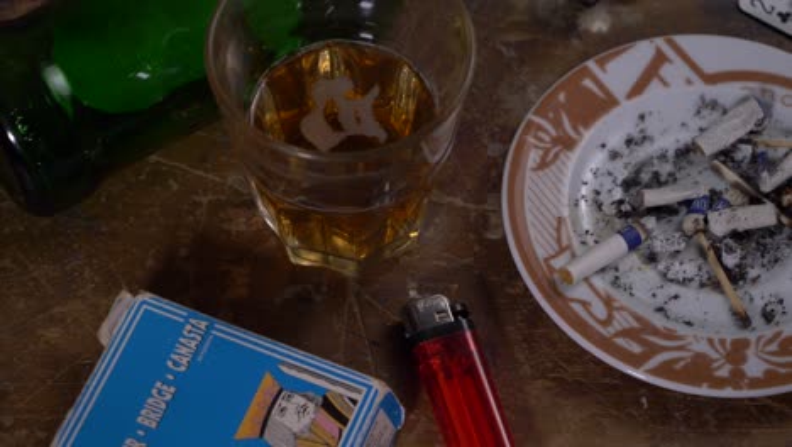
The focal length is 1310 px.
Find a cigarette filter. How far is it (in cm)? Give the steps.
Pixel: (603, 254)
Endpoints: (561, 278), (643, 229)
Apparent span = √((643 - 561)² + (278 - 229)²) = 96 px
Physical span ≈ 3.0 cm
Distance from the camera = focal length × physical span / apparent span = 1310 × 3.0 / 96 = 40.9 cm
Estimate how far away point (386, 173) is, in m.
0.368
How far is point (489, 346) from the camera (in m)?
0.406
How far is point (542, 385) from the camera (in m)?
0.402
